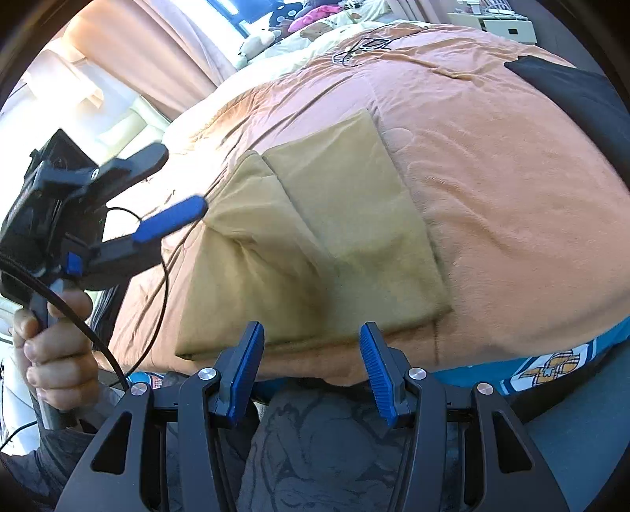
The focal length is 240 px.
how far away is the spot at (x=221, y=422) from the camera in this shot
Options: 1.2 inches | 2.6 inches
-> 2.6 inches
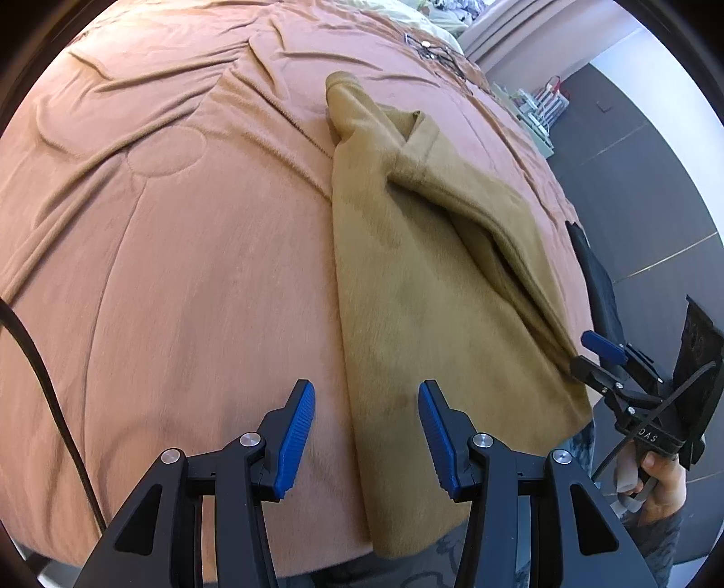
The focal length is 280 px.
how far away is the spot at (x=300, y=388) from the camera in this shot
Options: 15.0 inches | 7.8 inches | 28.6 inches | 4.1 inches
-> 4.1 inches
